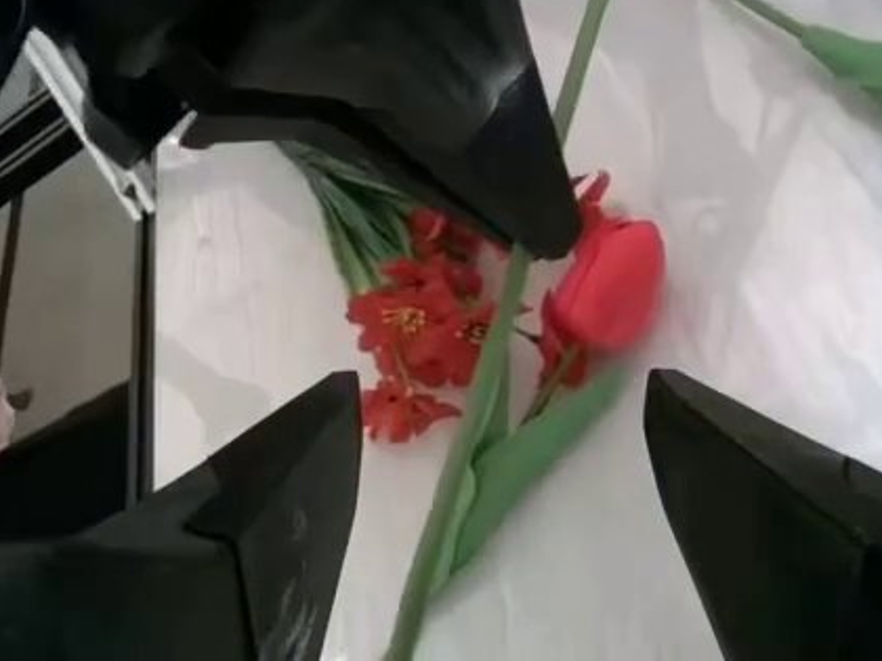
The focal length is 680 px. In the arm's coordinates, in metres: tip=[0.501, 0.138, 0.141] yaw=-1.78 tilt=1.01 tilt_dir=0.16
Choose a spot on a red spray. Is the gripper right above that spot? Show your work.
Red spray: pixel (423, 326)
Where the gripper would land: (692, 541)
Error right in the picture ~ -0.064 m
Error up in the picture ~ 0.066 m
Picture right, in the arm's axes = (cos(yaw), sin(yaw)) = (cos(-1.78), sin(-1.78)) = (-0.208, -0.978)
Picture up, in the arm's axes = (-sin(yaw), cos(yaw)) = (0.978, -0.208)
Move = error right * picture right + error up * picture up = -0.064 * (-0.208, -0.978) + 0.066 * (0.978, -0.208) = (0.078, 0.049) m
Goal = tip + move = (0.501, 0.138) + (0.078, 0.049) = (0.579, 0.187) m
Length of the move = sqrt(0.078**2 + 0.049**2) = 0.092 m
Lined up (within 0.02 m)? 0.092 >= 0.02, so no
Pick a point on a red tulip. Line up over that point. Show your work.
Red tulip: pixel (614, 284)
Where the gripper would land: (692, 541)
Error right in the picture ~ -0.003 m
Error up in the picture ~ 0.074 m
Picture right, in the arm's axes = (cos(yaw), sin(yaw)) = (cos(-1.78), sin(-1.78)) = (-0.208, -0.978)
Picture up, in the arm's axes = (-sin(yaw), cos(yaw)) = (0.978, -0.208)
Move = error right * picture right + error up * picture up = -0.003 * (-0.208, -0.978) + 0.074 * (0.978, -0.208) = (0.073, -0.012) m
Goal = tip + move = (0.501, 0.138) + (0.073, -0.012) = (0.574, 0.126) m
Length of the move = sqrt(0.073**2 + (-0.012)**2) = 0.074 m
Already lined up (within 0.02 m)? 0.074 >= 0.02, so no
